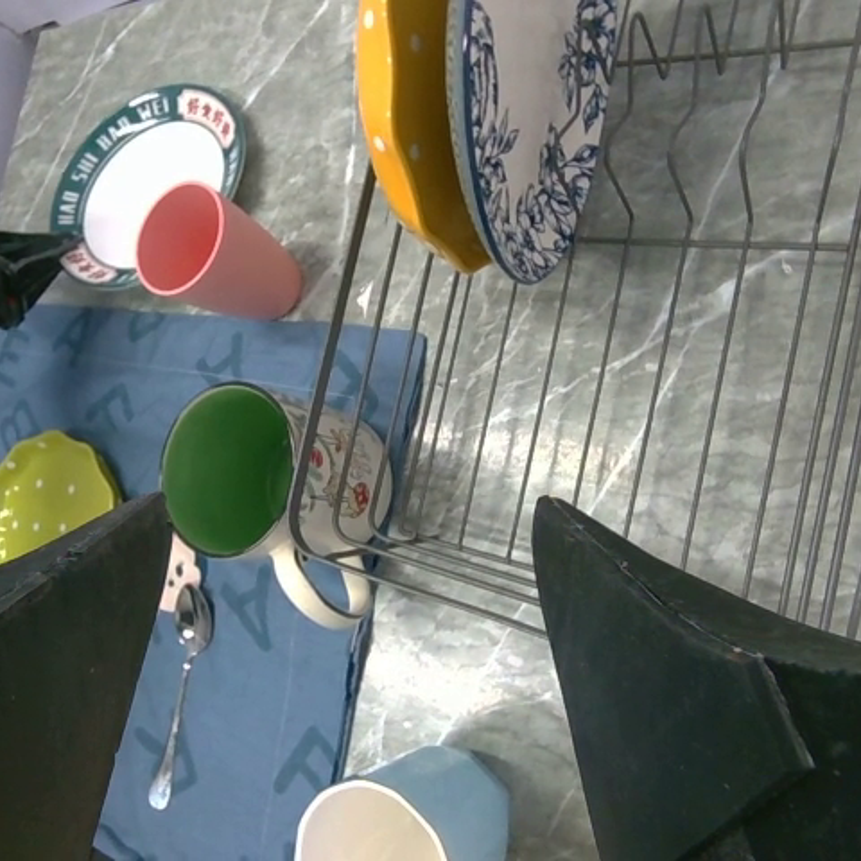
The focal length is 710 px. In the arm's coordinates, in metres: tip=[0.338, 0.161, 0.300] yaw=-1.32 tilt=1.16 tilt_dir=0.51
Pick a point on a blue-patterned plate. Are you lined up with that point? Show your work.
Blue-patterned plate: pixel (528, 61)
Where the gripper would land, going straight down: (631, 555)
Error right in the picture ≈ -0.007 m
Error up in the picture ≈ 0.232 m
Picture right, in the arm's axes = (cos(yaw), sin(yaw)) = (cos(-1.32), sin(-1.32)) = (0.248, -0.969)
Picture up, in the arm's axes = (-sin(yaw), cos(yaw)) = (0.969, 0.248)
Move = error right × picture right + error up × picture up = -0.007 × (0.248, -0.969) + 0.232 × (0.969, 0.248) = (0.223, 0.064) m
New position = tip + move = (0.338, 0.161) + (0.223, 0.064) = (0.561, 0.225) m
Distance to move = √(0.223² + 0.064²) = 0.232 m
Lined up (within 0.02 m)? 0.232 ≥ 0.02, so no
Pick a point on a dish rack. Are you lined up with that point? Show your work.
Dish rack: pixel (711, 381)
Where the gripper would land, going straight down: (631, 555)
Error right in the picture ≈ 0.049 m
Error up in the picture ≈ 0.093 m
Picture right, in the arm's axes = (cos(yaw), sin(yaw)) = (cos(-1.32), sin(-1.32)) = (0.248, -0.969)
Picture up, in the arm's axes = (-sin(yaw), cos(yaw)) = (0.969, 0.248)
Move = error right × picture right + error up × picture up = 0.049 × (0.248, -0.969) + 0.093 × (0.969, 0.248) = (0.102, -0.024) m
New position = tip + move = (0.338, 0.161) + (0.102, -0.024) = (0.440, 0.137) m
Distance to move = √(0.102² + (-0.024)²) = 0.105 m
Lined up (within 0.02 m)? 0.105 ≥ 0.02, so no
